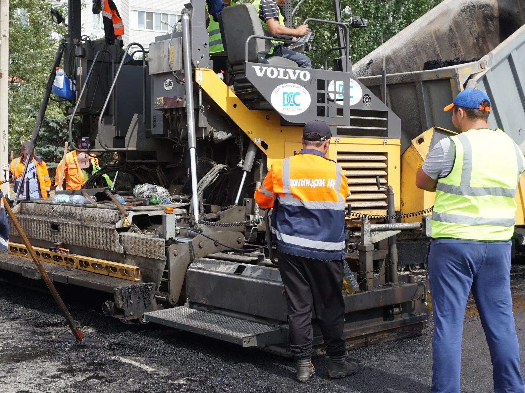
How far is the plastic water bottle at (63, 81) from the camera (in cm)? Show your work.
Edge pixels: (62, 68), (62, 98)
Actual size ≈ 26.3 cm
Size in pixels = 98 - 68 = 30 px
Focal length ≈ 820 px
Depth = focal length * actual size / size in pixels = 820 * 26.3 / 30 = 718.9 cm
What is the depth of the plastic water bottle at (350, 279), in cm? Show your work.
Edge pixels: (344, 261), (358, 292)
Actual size ≈ 22.0 cm
Size in pixels = sqrt((358 - 344)^2 + (292 - 261)^2) = 34 px
Depth = focal length * actual size / size in pixels = 820 * 22.0 / 34 = 530.6 cm
